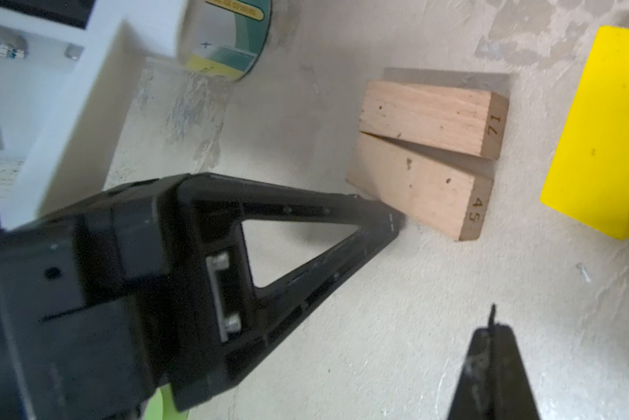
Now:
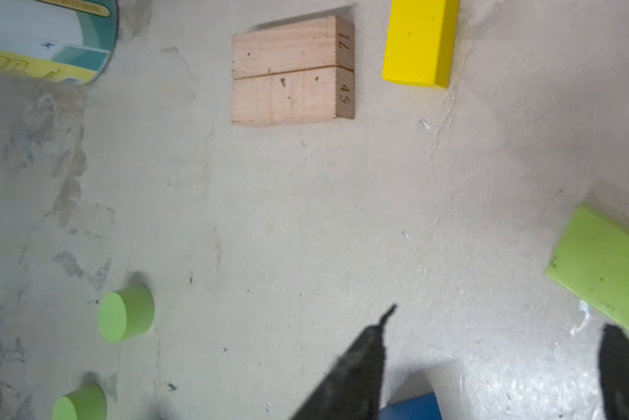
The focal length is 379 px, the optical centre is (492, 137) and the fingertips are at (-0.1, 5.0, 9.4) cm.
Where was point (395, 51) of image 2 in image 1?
[565, 169]
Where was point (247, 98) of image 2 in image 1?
[367, 161]
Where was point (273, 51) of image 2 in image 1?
[408, 113]
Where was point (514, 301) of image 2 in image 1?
out of view
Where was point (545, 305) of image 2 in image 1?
out of view
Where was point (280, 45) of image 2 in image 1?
[417, 109]
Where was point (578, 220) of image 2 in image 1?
out of view
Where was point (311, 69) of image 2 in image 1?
[446, 156]
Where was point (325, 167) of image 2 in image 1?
[439, 270]
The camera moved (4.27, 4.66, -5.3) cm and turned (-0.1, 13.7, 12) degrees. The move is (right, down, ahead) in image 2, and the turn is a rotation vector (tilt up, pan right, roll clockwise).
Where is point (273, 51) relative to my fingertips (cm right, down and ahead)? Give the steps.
Same point in image 1: (408, 113)
Lens distortion: small
With the camera's turn undone = (408, 113) rotated by (0.1, -13.7, -12) degrees = (303, 140)
Shift in y = 140 - 51 = 89 px
Pixels from centre = 140 - 137 = 3 px
Depth = (focal length · move down - pixels from centre · move ahead) / shift = (379 · 4.66 - 3 · (-5.3)) / 89 = (1766.14 - (-15.9)) / 89 = 1782.04 / 89 = 20.0 cm
Right of the camera ≈ -11.5 cm
Down from the camera ≈ -4.3 cm
From the fingertips = (right, down, depth) - fingertips = (-11.5, -4.3, 20.0) - (-0.1, 5.0, 9.4) = (-11.4, -9.3, 10.6) cm
If I closed now, would that point be between the fingertips? no
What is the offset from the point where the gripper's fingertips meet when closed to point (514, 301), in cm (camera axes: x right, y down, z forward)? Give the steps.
Same point in image 1: out of view, so can't triangulate
Depth by eye ≈ 17.2 cm
Right of the camera ≈ 1.0 cm
Down from the camera ≈ 6.9 cm
From the fingertips = (right, down, depth) - fingertips = (1.0, 6.9, 17.2) - (-0.1, 5.0, 9.4) = (1.1, 1.9, 7.8) cm
If I closed now, would that point be between the fingertips? no
